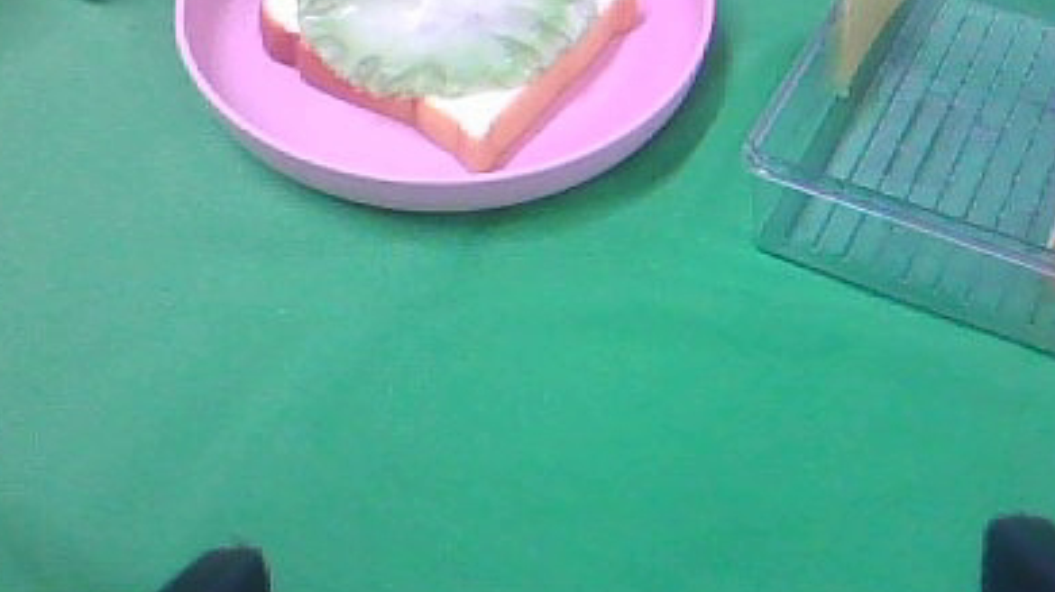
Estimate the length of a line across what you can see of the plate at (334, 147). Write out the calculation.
True size ≈ 20.0 cm
Edge pixels: (177, 25), (710, 25)
Size in pixels = 710 - 177 = 533 px
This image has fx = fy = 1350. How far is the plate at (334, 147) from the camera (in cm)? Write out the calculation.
Distance = focal length · true size / size in pixels = 1350 · 20.0 / 533 = 50.7 cm
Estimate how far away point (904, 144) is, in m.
0.507
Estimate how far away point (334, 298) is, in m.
0.455
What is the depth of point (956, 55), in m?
0.545
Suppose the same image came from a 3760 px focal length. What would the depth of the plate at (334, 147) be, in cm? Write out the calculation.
Distance = focal length · true size / size in pixels = 3760 · 20.0 / 533 = 141.1 cm
